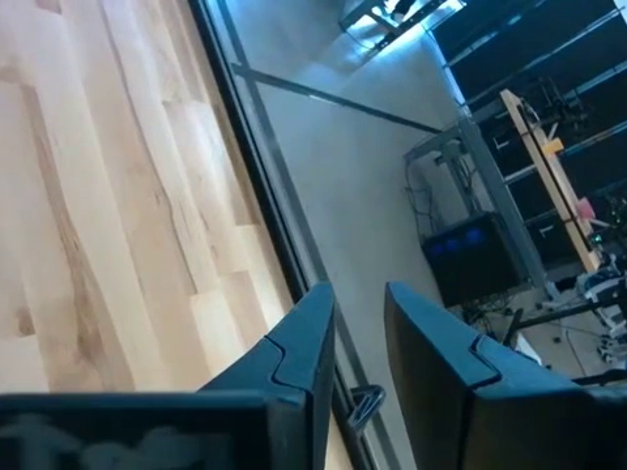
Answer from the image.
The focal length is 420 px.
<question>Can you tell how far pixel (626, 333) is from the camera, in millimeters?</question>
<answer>The camera is 2697 millimeters from pixel (626, 333).</answer>
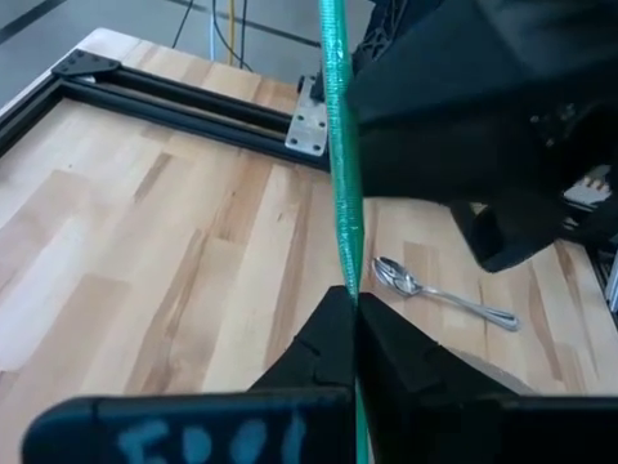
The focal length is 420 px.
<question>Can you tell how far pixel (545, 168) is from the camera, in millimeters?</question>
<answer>The camera is 131 millimeters from pixel (545, 168).</answer>
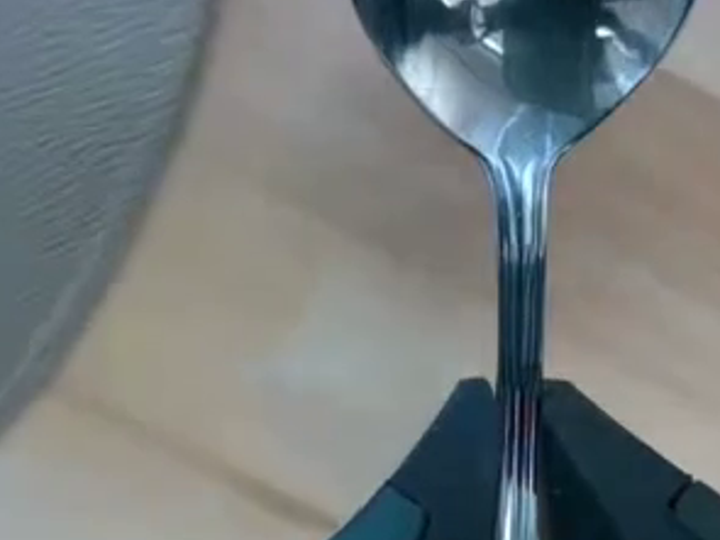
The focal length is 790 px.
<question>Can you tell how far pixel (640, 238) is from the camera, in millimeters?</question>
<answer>The camera is 117 millimeters from pixel (640, 238).</answer>
